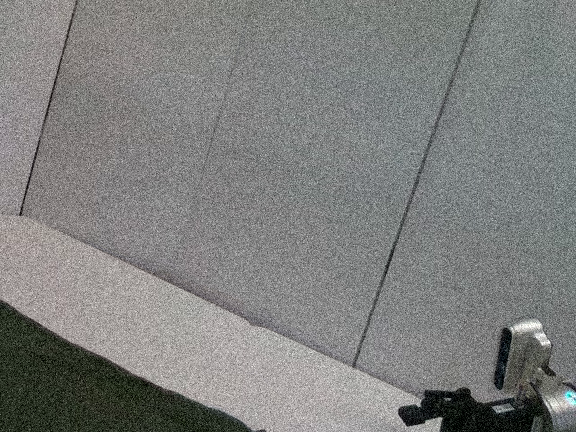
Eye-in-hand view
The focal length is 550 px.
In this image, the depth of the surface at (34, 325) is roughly 65 cm.
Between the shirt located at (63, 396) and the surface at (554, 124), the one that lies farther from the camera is the surface at (554, 124).
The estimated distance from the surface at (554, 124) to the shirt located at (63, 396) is 71 cm.
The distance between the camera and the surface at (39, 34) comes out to 101 cm.
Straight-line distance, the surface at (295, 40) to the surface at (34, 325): 58 cm.
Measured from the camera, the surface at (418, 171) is 85 cm away.
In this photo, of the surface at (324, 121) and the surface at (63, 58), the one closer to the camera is the surface at (324, 121).
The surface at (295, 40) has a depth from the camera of 91 cm.
